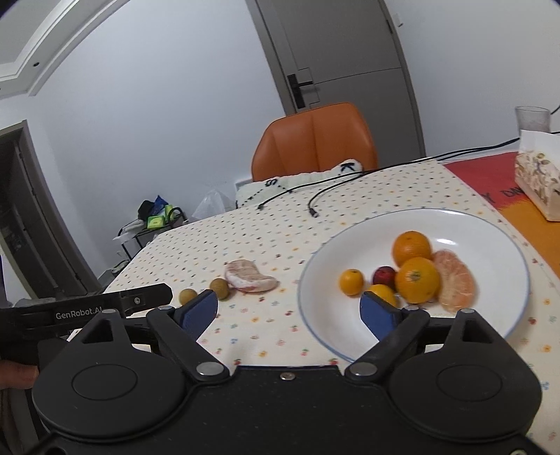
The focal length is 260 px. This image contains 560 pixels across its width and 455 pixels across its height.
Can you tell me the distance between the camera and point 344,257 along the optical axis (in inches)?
10.70

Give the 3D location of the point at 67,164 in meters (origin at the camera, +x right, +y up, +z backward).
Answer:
(-2.165, 0.655, -1.818)

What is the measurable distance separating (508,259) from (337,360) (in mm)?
173

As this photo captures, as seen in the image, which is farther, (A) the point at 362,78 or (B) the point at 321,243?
(A) the point at 362,78

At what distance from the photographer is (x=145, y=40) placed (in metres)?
1.332

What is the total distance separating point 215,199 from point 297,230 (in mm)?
1369

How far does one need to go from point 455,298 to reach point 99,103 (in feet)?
8.113

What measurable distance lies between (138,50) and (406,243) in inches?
85.60

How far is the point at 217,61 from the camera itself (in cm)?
144.3

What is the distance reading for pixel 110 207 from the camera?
201.4cm

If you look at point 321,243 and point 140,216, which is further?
point 140,216

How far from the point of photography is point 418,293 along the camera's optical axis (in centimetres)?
18.8

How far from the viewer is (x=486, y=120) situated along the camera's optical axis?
0.772 m

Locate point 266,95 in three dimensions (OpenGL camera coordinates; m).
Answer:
(-0.144, 0.891, -1.551)

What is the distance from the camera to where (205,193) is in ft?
6.243

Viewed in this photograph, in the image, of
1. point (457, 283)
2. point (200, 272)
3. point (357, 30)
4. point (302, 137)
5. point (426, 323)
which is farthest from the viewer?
point (357, 30)

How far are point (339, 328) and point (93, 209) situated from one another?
2686 millimetres

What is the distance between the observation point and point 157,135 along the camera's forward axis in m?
1.701

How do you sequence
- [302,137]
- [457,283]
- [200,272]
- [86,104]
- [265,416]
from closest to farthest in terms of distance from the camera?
[265,416]
[457,283]
[200,272]
[302,137]
[86,104]

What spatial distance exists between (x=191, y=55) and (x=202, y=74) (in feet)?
0.587

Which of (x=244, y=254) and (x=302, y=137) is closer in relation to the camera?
(x=244, y=254)

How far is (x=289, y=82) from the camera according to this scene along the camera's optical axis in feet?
4.883

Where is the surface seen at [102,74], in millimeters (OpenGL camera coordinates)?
(-1523, 1288, -1437)
